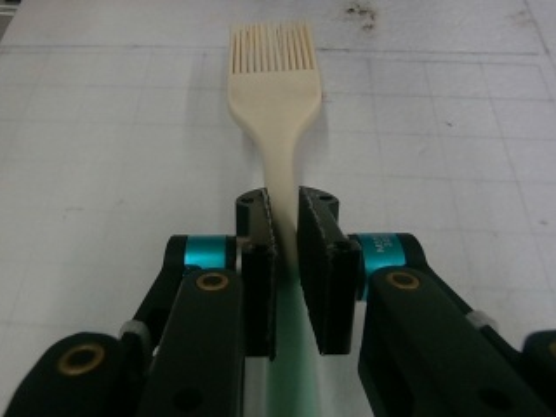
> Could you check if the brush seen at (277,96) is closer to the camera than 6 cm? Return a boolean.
False
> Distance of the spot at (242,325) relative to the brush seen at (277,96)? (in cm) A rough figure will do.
8 cm.
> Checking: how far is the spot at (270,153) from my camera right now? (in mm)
106 mm.
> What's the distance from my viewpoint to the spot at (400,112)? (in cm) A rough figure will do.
15 cm.
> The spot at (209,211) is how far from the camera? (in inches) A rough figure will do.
5 in.
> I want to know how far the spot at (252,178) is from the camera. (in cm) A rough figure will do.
13 cm.
